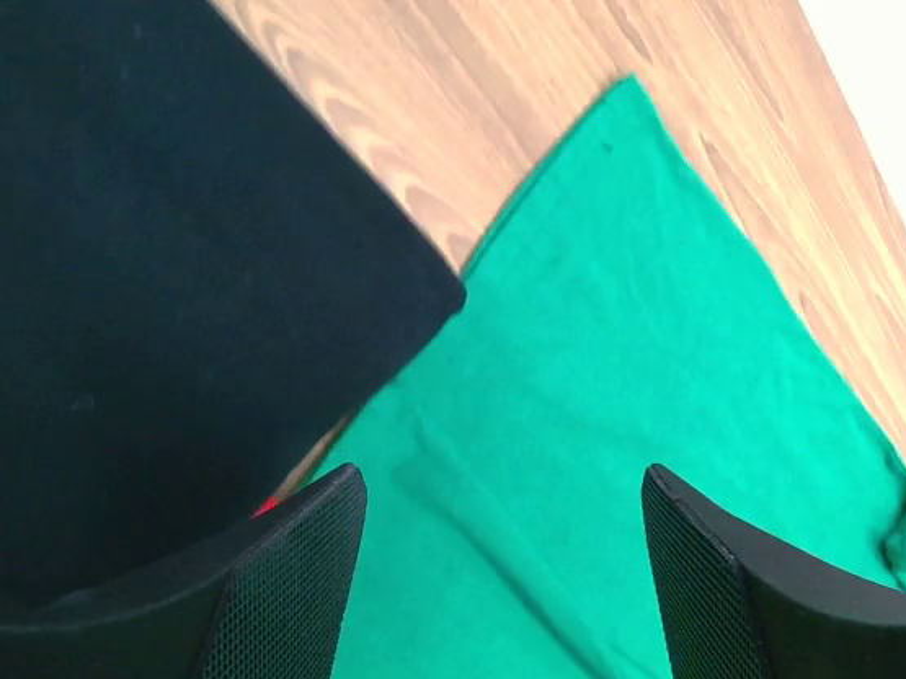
The folded black t-shirt @ (164, 278), compared to the green cloth @ (653, 376), appears on the left side in the image.
the green cloth @ (653, 376) is the destination; in depth from the camera, the folded black t-shirt @ (164, 278) goes farther
